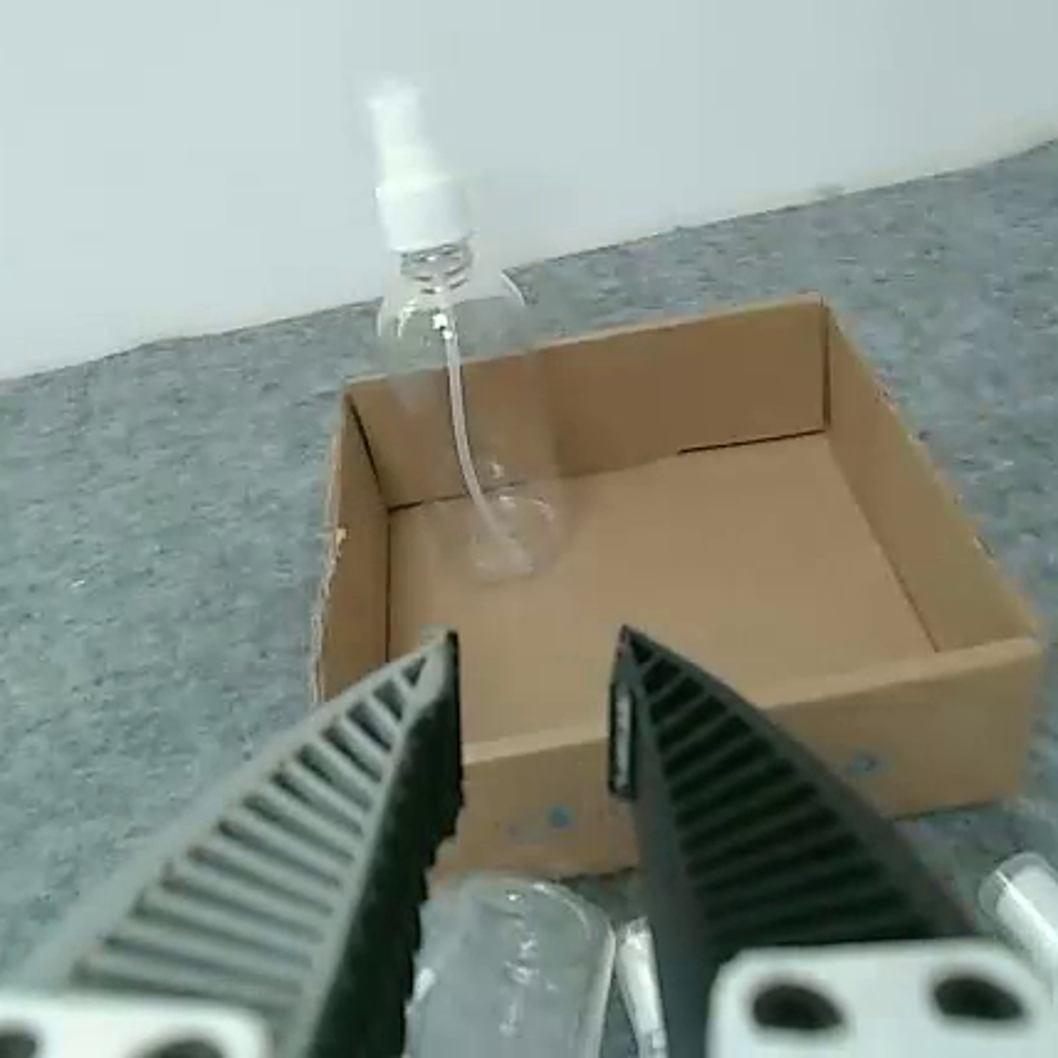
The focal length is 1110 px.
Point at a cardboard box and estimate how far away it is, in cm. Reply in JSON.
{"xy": [767, 525], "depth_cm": 36.1}
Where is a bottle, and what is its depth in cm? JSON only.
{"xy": [456, 330], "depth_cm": 31.4}
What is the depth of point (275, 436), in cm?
44.8
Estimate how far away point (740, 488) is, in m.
0.377
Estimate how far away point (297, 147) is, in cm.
48.7
